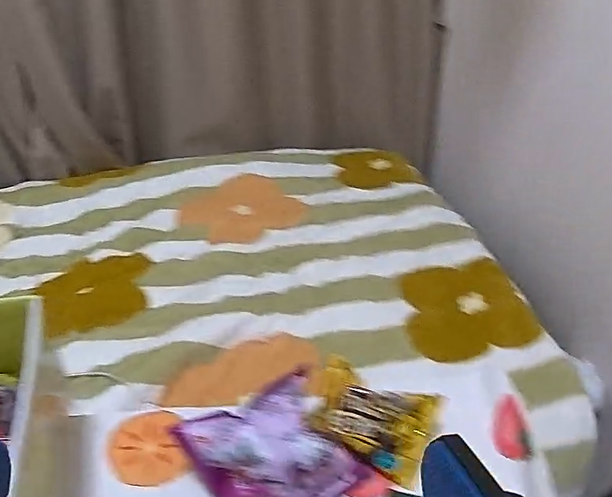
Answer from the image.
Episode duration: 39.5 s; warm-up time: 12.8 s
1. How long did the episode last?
The episode lasted 39.5 s.
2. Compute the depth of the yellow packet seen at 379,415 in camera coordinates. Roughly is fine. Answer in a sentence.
In this image, the depth of the yellow packet seen at 379,415 is roughly 0.38 metres.
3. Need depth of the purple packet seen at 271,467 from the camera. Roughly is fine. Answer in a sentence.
Measured from the camera, the purple packet seen at 271,467 is 0.31 metres away.
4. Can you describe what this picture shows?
Two shiny packets, one purple and one yellow, lie on a striped, flowered cloth in front of a greyish-brown curtain, with part of a container at the left edge and dark gripper tips at the bottom.
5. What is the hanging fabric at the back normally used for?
Covering a window
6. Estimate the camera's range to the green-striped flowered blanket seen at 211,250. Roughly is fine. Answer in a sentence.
The green-striped flowered blanket seen at 211,250 is at a depth of 0.89 metres.
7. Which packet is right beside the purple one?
The yellow packet
